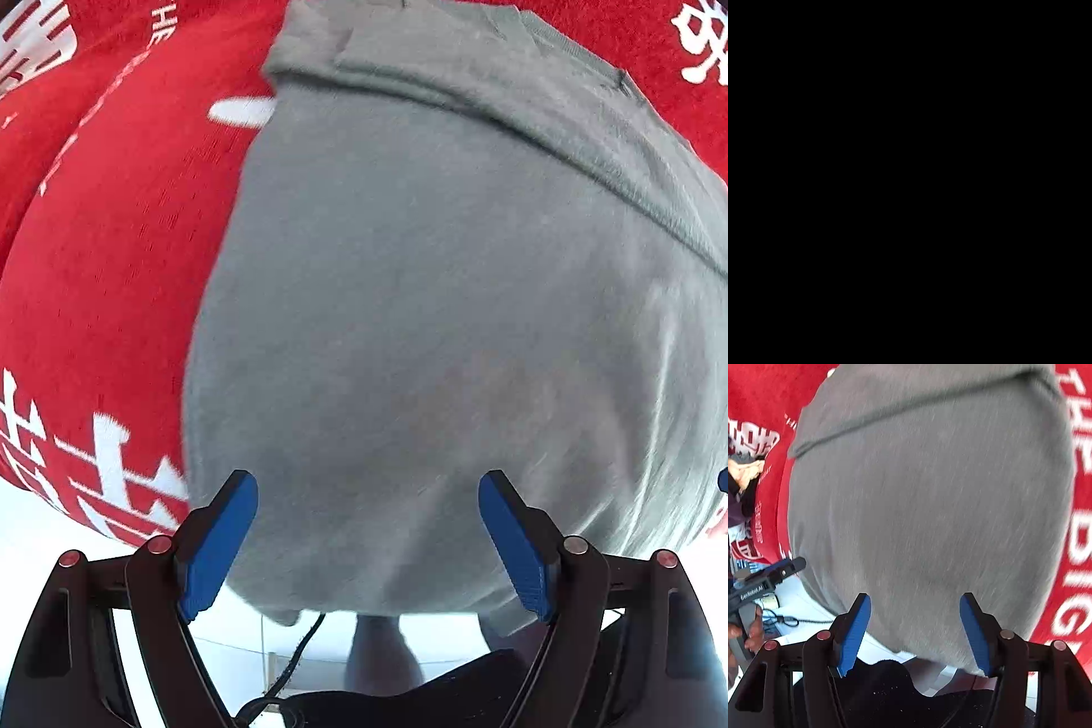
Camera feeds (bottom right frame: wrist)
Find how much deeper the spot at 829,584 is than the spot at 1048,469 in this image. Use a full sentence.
The camera's distance to the spot at 829,584 is greater than its distance to the spot at 1048,469 by 15.2 cm.
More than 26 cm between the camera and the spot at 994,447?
No
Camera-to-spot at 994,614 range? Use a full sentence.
The spot at 994,614 sits 11.7 cm from the camera.
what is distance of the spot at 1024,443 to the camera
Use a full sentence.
The image puts the spot at 1024,443 at a depth of 9.3 cm.
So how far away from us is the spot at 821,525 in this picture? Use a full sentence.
By my estimate, the spot at 821,525 is 22.9 cm from the camera.
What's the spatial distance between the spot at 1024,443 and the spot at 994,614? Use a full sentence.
The distance from the spot at 1024,443 to the spot at 994,614 is 11.5 cm.
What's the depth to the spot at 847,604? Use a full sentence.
The depth of the spot at 847,604 is 22.2 cm.
